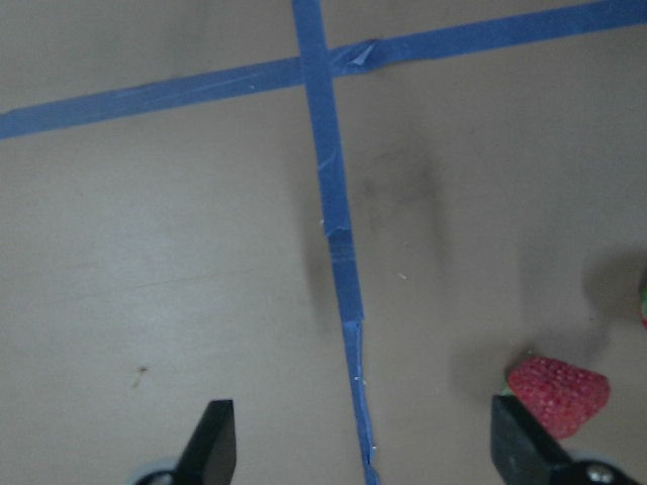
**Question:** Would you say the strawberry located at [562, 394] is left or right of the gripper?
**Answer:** right

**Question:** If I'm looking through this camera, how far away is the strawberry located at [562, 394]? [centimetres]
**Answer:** 17.6

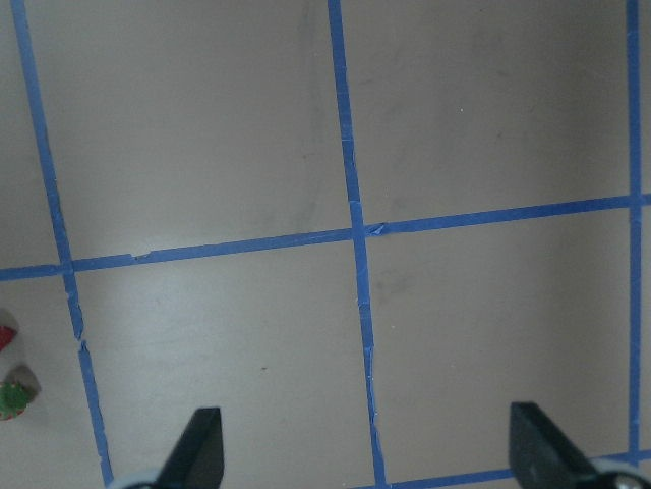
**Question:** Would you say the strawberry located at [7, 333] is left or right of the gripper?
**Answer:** left

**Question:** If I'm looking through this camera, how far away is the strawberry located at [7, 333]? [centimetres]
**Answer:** 39.2

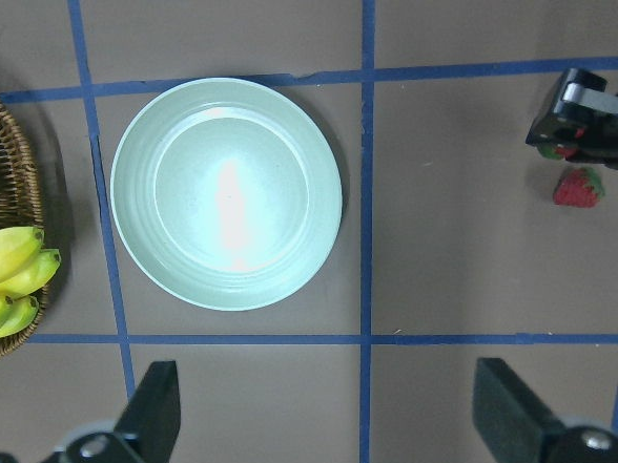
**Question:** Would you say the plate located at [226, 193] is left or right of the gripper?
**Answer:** left

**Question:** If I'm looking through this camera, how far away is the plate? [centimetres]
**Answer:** 43.0

